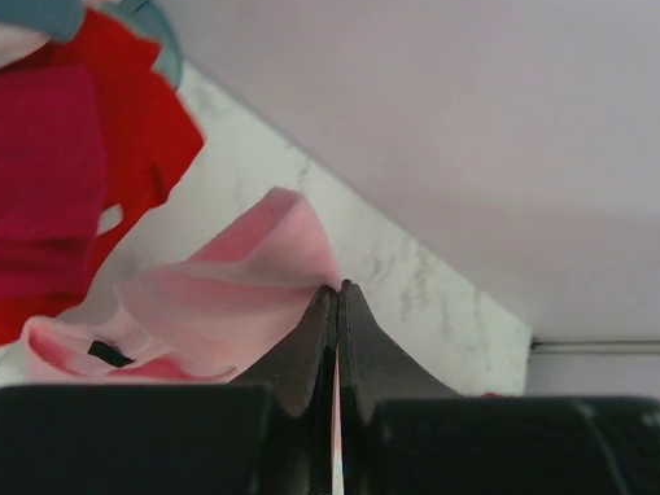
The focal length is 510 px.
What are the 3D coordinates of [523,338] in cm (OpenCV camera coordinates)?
(38.6, 18.2, 100.6)

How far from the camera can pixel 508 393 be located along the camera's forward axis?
3.099ft

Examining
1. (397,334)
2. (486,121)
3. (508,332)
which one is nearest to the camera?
(486,121)

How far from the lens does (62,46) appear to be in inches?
17.23

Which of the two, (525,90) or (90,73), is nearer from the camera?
(90,73)

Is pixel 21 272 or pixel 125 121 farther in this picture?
pixel 125 121

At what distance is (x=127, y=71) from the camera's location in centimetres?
46.0

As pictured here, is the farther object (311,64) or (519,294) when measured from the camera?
(519,294)

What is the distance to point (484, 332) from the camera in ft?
3.02

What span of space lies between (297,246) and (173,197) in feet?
1.43

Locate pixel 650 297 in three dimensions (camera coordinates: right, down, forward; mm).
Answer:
(500, 78, 775)

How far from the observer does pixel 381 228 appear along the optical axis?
2.564ft

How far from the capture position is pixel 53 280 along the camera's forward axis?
36.1 cm

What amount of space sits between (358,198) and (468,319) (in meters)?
0.32

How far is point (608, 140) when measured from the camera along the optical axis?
20.39 inches

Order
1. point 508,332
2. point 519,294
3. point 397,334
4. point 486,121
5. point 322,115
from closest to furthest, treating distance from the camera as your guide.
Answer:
point 486,121 → point 322,115 → point 397,334 → point 519,294 → point 508,332

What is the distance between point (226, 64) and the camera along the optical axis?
0.59 m

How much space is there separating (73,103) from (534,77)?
414 millimetres

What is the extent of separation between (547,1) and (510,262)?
0.48 meters

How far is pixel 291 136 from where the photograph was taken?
678mm

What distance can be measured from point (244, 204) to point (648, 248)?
21.18 inches

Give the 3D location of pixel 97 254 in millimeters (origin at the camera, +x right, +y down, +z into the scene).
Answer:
(-190, 6, 419)

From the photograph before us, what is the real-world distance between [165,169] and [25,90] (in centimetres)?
12.6
